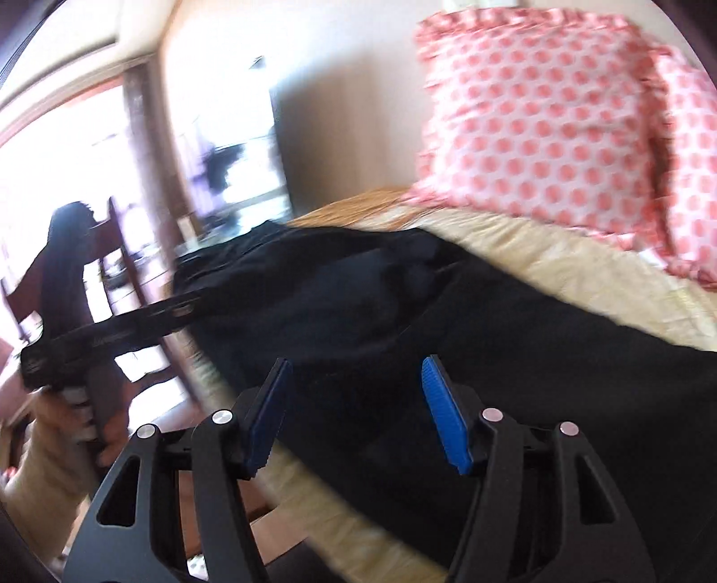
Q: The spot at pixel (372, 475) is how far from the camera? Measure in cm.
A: 11.2 cm.
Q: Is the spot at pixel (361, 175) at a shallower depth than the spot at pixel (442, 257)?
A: No.
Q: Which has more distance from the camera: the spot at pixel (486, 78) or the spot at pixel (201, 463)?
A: The spot at pixel (486, 78).
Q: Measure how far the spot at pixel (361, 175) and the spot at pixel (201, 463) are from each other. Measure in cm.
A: 81.8 cm.
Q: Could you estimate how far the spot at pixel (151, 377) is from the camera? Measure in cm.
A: 52.0 cm.
